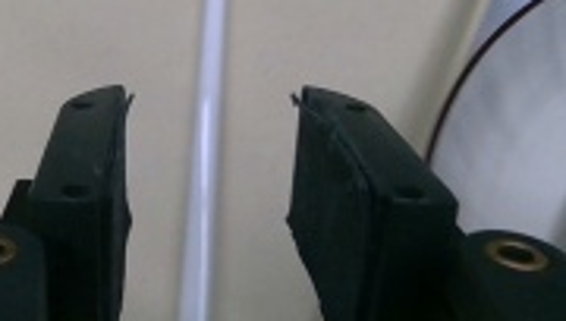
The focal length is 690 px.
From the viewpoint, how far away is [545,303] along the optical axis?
6.7 centimetres

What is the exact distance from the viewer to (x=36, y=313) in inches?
2.47

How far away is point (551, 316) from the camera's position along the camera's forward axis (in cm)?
6.5

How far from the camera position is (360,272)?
7.9 cm

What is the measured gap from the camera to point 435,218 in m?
0.075

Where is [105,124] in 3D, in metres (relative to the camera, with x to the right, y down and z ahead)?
(-0.025, -0.005, 0.094)

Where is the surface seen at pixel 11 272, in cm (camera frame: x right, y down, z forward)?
(-2.8, 1.2, 6.8)

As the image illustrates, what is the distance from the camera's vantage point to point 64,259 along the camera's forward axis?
76mm

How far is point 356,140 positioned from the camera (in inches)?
3.45

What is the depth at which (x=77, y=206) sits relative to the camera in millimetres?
75

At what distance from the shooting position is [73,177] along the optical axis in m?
0.080
